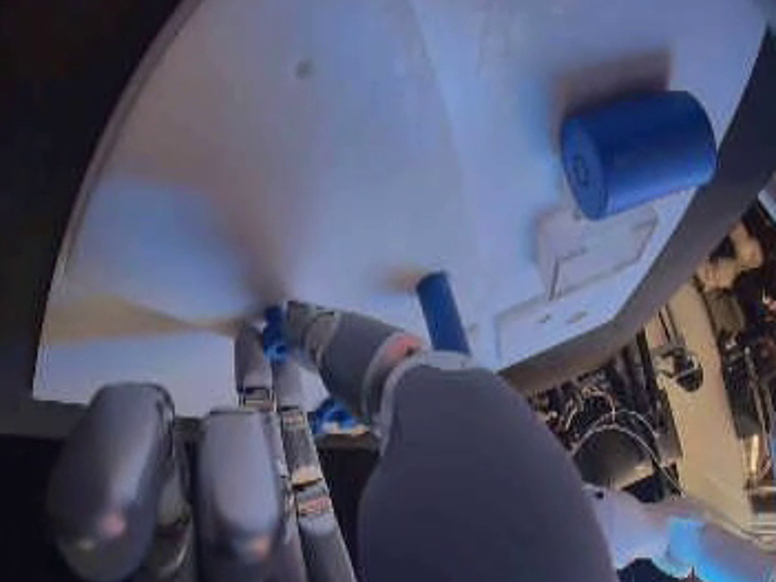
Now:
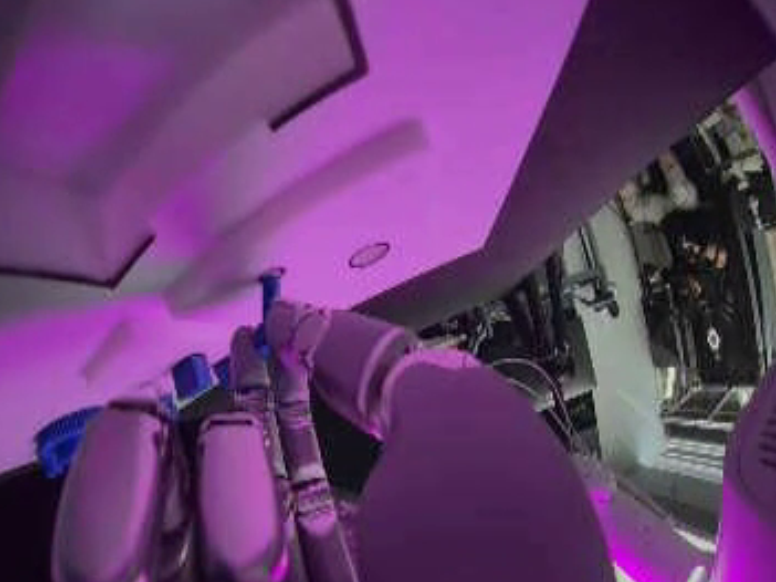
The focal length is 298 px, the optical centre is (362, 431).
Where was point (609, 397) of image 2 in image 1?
[696, 477]
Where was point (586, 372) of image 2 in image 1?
[673, 442]
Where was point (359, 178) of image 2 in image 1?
[596, 281]
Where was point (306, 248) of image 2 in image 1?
[561, 309]
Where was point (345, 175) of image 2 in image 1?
[593, 280]
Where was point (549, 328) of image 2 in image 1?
[645, 394]
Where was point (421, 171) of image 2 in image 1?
[610, 279]
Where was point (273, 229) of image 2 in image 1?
[563, 296]
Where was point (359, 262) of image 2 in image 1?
[567, 322]
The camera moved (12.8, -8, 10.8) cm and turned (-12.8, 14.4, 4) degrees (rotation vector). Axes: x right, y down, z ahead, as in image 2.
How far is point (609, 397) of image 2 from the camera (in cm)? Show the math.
In image 1: (696, 477)
Lens distortion: too large to triangulate
Depth ~ 214.0 cm
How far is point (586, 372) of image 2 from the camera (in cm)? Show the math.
In image 1: (673, 442)
Lens distortion: too large to triangulate
Depth ~ 118.6 cm
